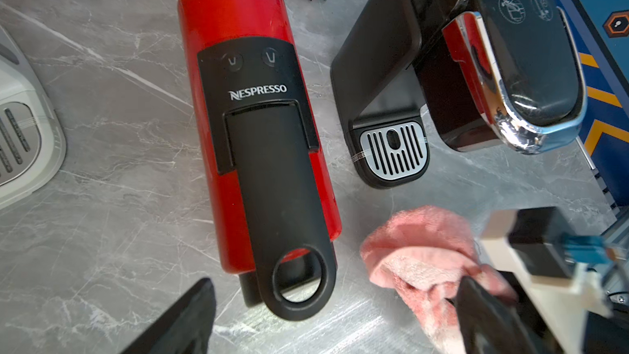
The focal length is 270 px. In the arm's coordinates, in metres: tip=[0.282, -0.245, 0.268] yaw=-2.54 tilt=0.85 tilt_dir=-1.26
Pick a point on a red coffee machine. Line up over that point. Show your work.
Red coffee machine: at (234, 15)
Going straight down, the gripper lands at: (304, 272)
Gap right in the image: about -0.052 m
Gap up in the image: about 0.142 m
Image right, in the arm's axes = (cos(yaw), sin(yaw)) = (cos(-2.54), sin(-2.54)) = (-0.824, -0.566)
Image up, in the arm's axes = (-sin(yaw), cos(yaw)) = (0.566, -0.824)
Move = gap right * image right + gap up * image up = -0.052 * (-0.824, -0.566) + 0.142 * (0.566, -0.824) = (0.123, -0.088) m
Target = tip + move = (0.282, -0.245) + (0.123, -0.088) = (0.405, -0.333) m
Length of the move = sqrt(0.123^2 + (-0.088)^2) = 0.151 m
Already lined up (within 0.02 m)? 0.151 >= 0.02, so no
